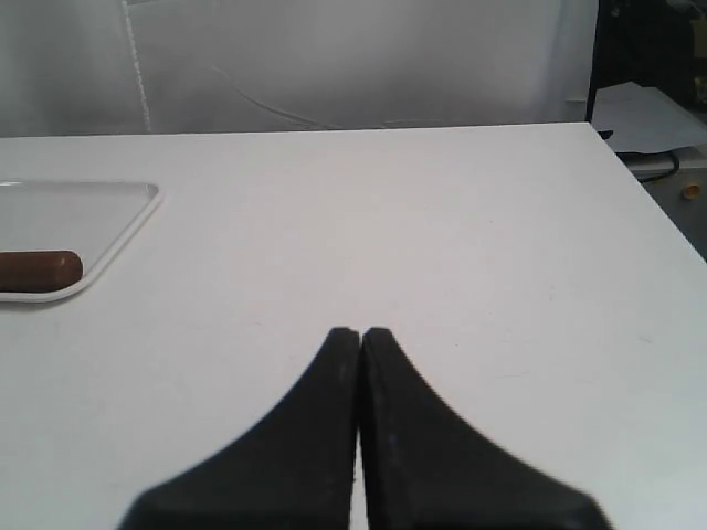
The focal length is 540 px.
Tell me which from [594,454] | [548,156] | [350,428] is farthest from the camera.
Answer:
[548,156]

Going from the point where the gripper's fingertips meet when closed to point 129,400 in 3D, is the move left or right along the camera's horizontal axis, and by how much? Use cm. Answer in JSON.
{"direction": "left", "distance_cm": 14.2}

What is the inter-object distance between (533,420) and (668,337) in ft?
0.424

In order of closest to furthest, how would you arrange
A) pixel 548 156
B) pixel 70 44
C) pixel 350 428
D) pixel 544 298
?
1. pixel 350 428
2. pixel 544 298
3. pixel 548 156
4. pixel 70 44

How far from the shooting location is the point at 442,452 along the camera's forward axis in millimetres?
69

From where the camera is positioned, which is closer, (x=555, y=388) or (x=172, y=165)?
(x=555, y=388)

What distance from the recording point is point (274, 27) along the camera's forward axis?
735 millimetres

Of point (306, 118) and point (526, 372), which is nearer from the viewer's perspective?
point (526, 372)

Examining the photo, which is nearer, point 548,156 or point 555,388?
point 555,388

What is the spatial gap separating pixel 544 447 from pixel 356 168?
1.248 ft

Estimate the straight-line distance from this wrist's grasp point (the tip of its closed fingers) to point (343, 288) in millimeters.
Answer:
313

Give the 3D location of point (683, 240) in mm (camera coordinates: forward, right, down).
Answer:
(475, 286, -3)

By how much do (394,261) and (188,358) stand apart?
0.602 feet

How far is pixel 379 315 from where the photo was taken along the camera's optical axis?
0.405 meters

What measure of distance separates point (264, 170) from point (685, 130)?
0.895 metres

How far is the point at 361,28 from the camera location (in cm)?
73.3

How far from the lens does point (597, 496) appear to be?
28.3cm

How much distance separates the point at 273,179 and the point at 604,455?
16.38 inches

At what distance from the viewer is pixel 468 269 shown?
17.64 inches

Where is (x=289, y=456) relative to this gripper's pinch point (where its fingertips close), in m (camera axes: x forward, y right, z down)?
(-0.054, -0.009, -0.008)

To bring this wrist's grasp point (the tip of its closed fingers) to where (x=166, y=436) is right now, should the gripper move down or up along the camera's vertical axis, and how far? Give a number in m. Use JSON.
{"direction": "down", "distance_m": 0.080}

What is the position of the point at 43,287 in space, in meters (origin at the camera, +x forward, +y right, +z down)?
(0.433, -0.243, 0.035)

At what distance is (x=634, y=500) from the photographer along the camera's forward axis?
0.922 ft

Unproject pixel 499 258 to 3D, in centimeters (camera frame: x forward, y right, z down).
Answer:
(46.0, 12.5, 1.3)

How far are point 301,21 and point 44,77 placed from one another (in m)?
0.365

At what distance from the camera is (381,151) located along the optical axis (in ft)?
2.133

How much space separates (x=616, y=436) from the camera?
313 millimetres
